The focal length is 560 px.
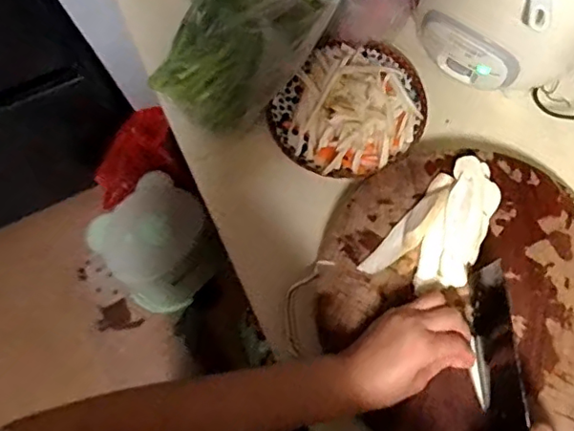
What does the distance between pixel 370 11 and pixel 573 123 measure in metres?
0.304

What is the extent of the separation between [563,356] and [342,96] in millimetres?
358

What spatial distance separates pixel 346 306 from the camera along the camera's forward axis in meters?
0.582

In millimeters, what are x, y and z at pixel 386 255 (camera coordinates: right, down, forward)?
(105, 40, 584)

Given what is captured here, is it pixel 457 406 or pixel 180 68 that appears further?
pixel 180 68

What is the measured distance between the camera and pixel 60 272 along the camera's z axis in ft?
5.230

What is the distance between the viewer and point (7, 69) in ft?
3.864

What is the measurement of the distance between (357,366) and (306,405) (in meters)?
0.052

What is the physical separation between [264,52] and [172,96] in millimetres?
146

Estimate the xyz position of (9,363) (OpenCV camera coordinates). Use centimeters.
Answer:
(-65.9, 34.2, 156.0)

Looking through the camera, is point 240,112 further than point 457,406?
Yes

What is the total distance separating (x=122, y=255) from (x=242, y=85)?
2.626 ft

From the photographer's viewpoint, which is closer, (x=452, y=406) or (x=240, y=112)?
(x=452, y=406)

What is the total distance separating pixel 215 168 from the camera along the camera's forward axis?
700 mm

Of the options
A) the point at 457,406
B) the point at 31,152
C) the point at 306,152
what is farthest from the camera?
the point at 31,152

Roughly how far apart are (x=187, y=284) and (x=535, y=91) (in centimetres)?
98.4

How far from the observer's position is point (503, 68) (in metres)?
0.582

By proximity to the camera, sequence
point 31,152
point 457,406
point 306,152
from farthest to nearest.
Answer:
point 31,152
point 306,152
point 457,406

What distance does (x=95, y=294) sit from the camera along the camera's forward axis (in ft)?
5.135

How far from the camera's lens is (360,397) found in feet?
1.625

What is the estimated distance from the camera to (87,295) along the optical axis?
1.566 meters

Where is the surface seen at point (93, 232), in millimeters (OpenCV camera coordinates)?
(-426, 27, 1365)

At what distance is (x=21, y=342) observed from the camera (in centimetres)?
157.2
